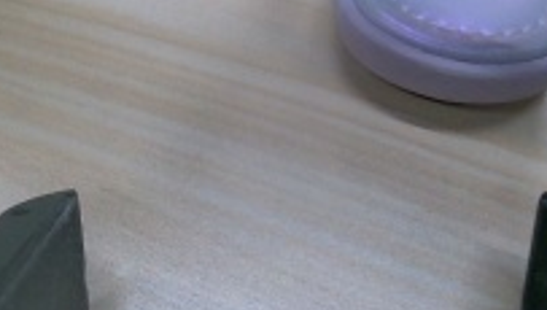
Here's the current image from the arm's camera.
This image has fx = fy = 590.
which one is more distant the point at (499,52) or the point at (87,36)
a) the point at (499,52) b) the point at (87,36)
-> b
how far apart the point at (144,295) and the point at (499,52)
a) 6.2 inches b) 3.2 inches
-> b
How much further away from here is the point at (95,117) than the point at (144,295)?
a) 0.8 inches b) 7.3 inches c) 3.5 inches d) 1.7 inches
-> a
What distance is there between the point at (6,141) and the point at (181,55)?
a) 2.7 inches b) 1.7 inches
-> b
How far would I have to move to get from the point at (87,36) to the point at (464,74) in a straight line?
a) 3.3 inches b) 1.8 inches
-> a
